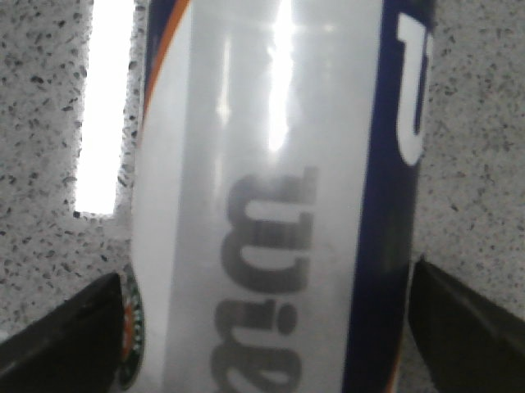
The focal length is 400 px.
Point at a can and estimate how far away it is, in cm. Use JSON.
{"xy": [281, 147], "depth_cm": 7.3}
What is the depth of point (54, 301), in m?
0.139
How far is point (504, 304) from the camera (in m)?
0.169
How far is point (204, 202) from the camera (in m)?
0.075
